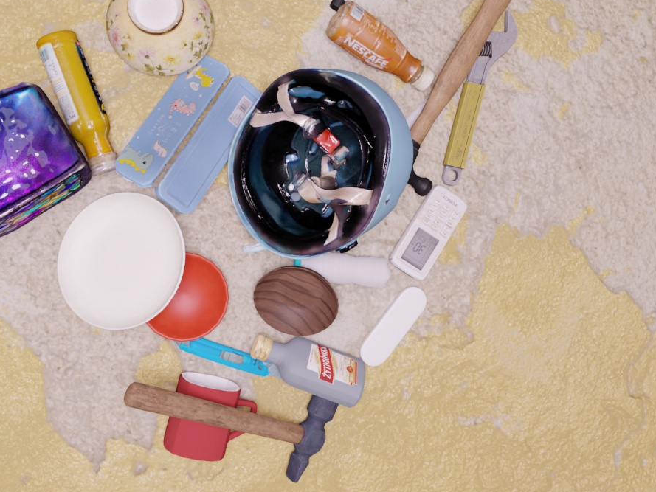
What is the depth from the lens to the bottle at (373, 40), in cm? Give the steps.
Opposite edges: (334, 14), (430, 85)
Real span across the view ≈ 16.9 cm
Span in the image = sqrt((430 - 334)^2 + (85 - 14)^2) = 119 px
Focal length ≈ 680 px
Depth = focal length * real span / span in the image = 680 * 16.9 / 119 = 96.6 cm
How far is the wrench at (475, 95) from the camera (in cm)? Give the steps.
Opposite edges: (510, 11), (442, 180)
Real span across the view ≈ 26.9 cm
Span in the image = sqrt((510 - 442)^2 + (180 - 11)^2) = 182 px
Depth = focal length * real span / span in the image = 680 * 26.9 / 182 = 100.5 cm
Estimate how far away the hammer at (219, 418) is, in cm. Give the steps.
Opposite edges: (132, 382), (308, 464)
Real span across the view ≈ 25.3 cm
Span in the image = sqrt((308 - 132)^2 + (464 - 382)^2) = 194 px
Depth = focal length * real span / span in the image = 680 * 25.3 / 194 = 88.7 cm
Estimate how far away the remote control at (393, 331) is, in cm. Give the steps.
Opposite edges: (421, 289), (365, 363)
Real span across the view ≈ 13.8 cm
Span in the image = sqrt((421 - 365)^2 + (363 - 289)^2) = 93 px
Depth = focal length * real span / span in the image = 680 * 13.8 / 93 = 100.9 cm
